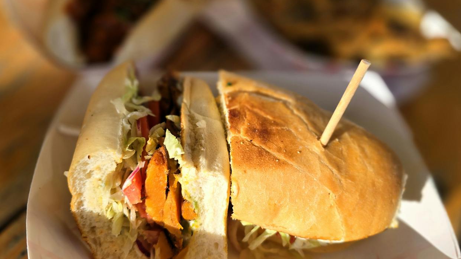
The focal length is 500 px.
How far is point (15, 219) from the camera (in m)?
0.28
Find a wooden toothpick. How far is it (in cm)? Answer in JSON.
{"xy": [345, 101], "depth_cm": 23.4}
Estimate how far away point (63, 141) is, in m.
0.27
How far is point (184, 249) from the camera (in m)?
0.23
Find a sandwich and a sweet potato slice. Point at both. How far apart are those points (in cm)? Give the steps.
Sandwich: pixel (152, 177), depth ≈ 22.4 cm
Sweet potato slice: pixel (157, 184), depth ≈ 22.5 cm
Difference across the image ≈ 0.4 cm
Depth difference = 22.5 - 22.4 = 0.1 cm
Total distance = √(difference across the image² + depth difference²) = √(0.4² + 0.1²) = 0.4 cm
